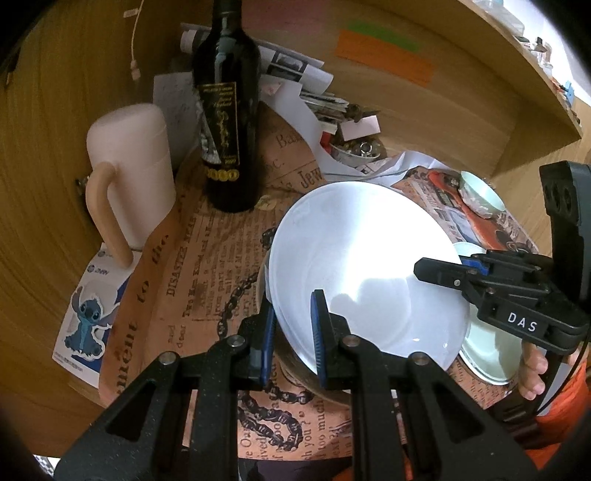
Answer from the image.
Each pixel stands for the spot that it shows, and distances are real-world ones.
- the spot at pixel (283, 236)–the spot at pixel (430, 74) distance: 0.478 m
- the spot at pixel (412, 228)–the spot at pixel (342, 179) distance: 0.202 m
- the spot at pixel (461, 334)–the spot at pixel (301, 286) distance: 0.122 m
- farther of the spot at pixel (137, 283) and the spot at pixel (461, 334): the spot at pixel (137, 283)
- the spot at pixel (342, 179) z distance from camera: 0.348 m
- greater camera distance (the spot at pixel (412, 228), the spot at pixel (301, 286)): the spot at pixel (412, 228)
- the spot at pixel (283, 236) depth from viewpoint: 0.129 m
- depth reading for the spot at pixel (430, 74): 0.310 m
